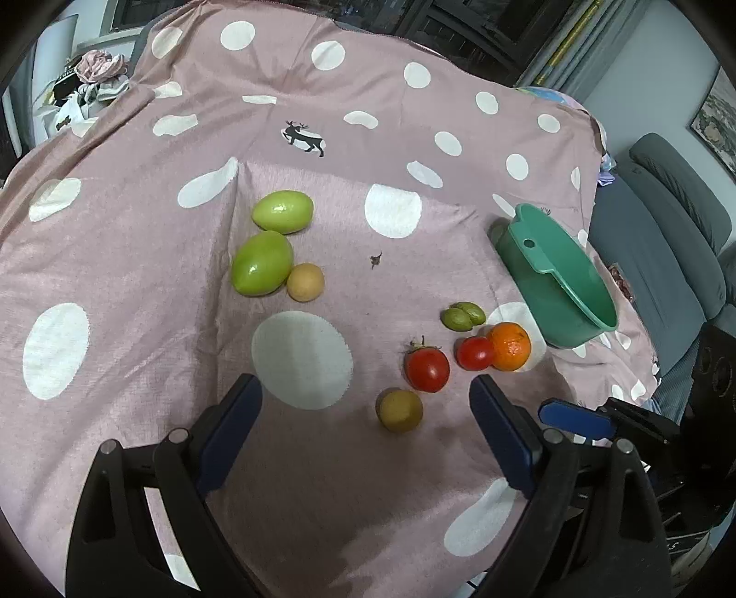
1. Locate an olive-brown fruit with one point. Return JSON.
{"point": [399, 411]}
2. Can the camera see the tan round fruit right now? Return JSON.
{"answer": true}
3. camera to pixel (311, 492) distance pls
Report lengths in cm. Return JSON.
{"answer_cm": 11.7}
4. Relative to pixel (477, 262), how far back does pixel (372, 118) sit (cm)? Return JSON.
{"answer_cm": 18.6}
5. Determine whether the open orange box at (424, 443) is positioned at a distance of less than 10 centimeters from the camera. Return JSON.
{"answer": null}
